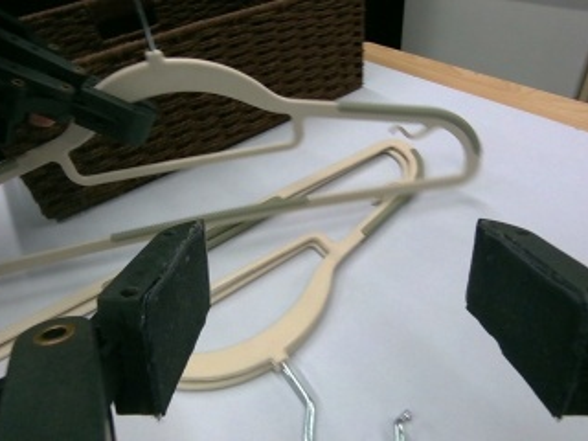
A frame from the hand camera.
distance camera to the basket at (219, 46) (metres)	0.364
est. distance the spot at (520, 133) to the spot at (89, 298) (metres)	0.396
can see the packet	No
